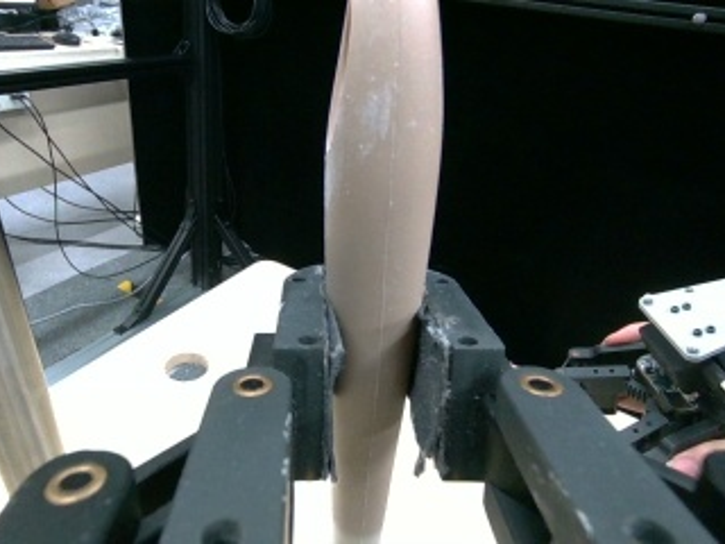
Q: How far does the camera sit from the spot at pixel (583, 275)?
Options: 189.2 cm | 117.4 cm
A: 117.4 cm
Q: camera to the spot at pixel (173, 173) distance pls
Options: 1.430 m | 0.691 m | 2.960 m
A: 1.430 m
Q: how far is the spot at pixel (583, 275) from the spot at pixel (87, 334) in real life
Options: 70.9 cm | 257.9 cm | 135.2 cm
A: 135.2 cm
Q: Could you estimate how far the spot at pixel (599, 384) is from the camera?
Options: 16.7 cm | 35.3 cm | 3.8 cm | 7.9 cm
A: 35.3 cm
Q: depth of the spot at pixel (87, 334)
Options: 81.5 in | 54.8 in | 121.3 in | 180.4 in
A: 54.8 in
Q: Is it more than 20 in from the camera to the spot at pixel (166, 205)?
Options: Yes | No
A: Yes
